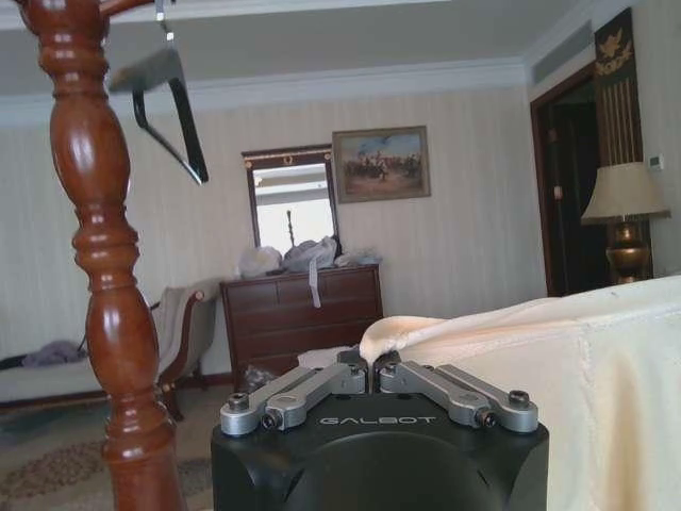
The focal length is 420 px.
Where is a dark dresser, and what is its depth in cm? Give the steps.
Location: (272, 319)
Endpoints: (228, 335), (382, 314)
Apparent size = √((382 − 228)² + (335 − 314)²) = 155 px
True size ≈ 114.4 cm
Depth = focal length × true size ÷ apparent size = 420 × 114.4 ÷ 155 = 310.0 cm
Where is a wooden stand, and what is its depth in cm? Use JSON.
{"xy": [69, 27], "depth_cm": 47.7}
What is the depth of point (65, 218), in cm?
341.2
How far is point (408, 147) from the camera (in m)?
3.618
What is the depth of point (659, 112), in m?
2.389
